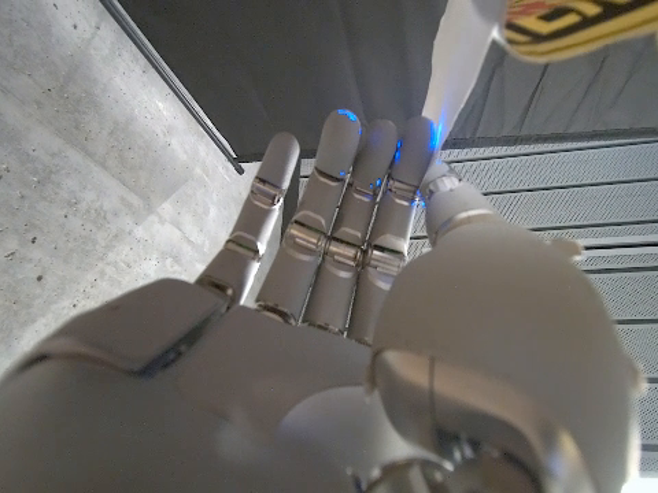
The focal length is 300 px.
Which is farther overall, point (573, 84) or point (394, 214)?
point (573, 84)

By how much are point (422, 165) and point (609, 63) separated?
2.255 ft

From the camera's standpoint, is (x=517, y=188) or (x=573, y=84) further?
(x=517, y=188)

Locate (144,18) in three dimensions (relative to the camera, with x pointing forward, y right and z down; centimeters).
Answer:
(58.9, -33.4, -38.3)

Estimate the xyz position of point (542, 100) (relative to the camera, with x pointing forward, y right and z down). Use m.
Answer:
(0.621, 0.446, -0.281)

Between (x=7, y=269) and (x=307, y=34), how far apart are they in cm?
58.9

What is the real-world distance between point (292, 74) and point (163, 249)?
1.601ft

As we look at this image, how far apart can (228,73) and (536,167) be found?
53.77 inches

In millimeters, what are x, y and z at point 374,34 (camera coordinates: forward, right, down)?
(554, 84, -350)

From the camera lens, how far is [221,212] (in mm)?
1032

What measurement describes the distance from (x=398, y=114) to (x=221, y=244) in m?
0.665

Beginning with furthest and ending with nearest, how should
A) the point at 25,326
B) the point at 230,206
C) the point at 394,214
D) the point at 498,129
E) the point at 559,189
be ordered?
the point at 559,189 → the point at 230,206 → the point at 498,129 → the point at 25,326 → the point at 394,214

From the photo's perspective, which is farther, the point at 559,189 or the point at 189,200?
the point at 559,189

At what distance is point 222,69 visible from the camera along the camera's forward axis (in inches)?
25.85

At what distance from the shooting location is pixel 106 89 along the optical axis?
0.642 metres

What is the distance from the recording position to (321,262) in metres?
0.126

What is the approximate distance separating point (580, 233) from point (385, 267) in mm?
1495

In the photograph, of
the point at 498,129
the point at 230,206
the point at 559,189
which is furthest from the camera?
the point at 559,189

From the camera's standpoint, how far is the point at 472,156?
4.873 feet

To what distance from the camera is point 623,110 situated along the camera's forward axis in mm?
618

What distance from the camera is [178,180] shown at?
0.838 m

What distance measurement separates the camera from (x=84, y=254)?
0.583 meters

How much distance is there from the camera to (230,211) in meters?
1.087
